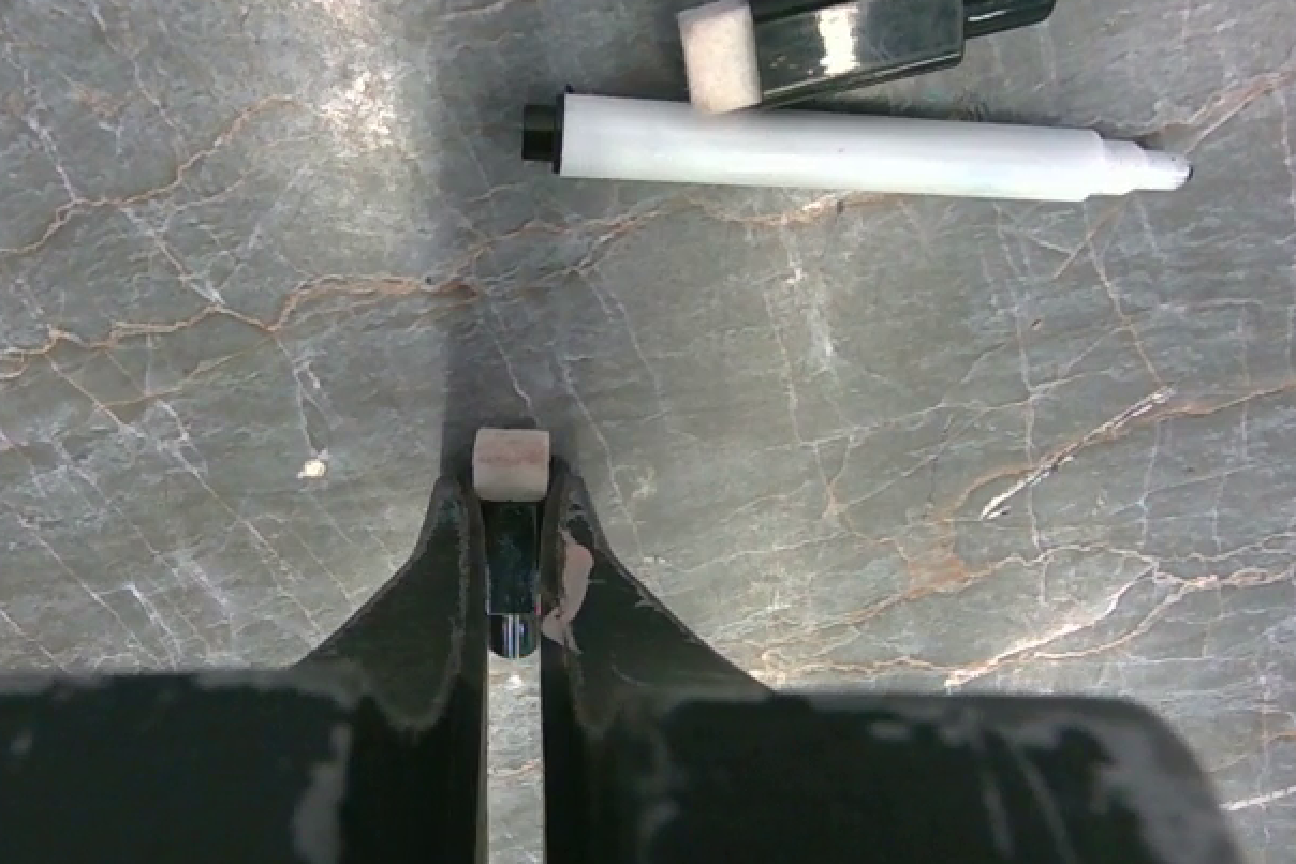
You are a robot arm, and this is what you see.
Figure out the length of the white barrel.
(a) 13.2 cm
(b) 4.6 cm
(c) 7.8 cm
c
How far away from the viewer does the white barrel sit?
(a) 16.8 cm
(b) 7.4 cm
(c) 11.2 cm
c
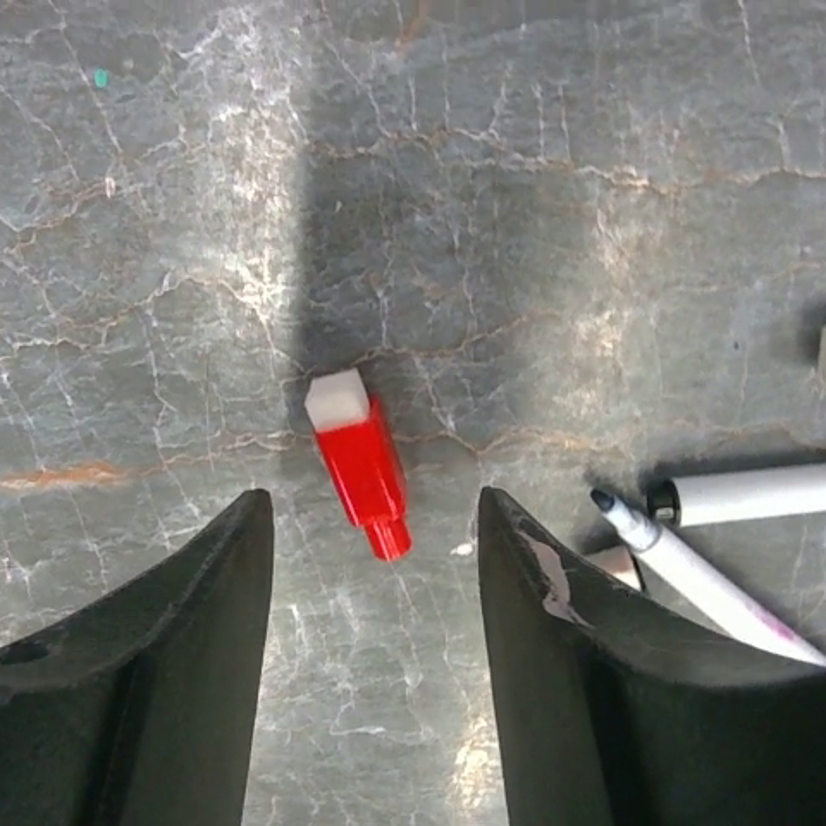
How far away from the viewer does the red pen @ (x=353, y=439) sit?
(a) 37.1 cm
(b) 23.3 cm
(c) 14.6 cm
(d) 59.1 cm
c
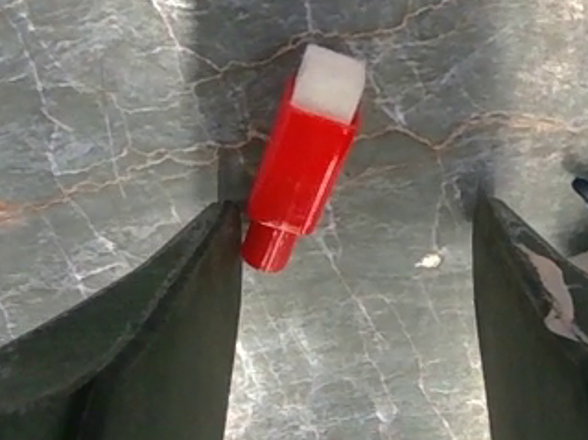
How far away from the viewer does the red pen sit?
(a) 13.4 cm
(b) 2.3 cm
(c) 4.2 cm
(d) 7.5 cm
a
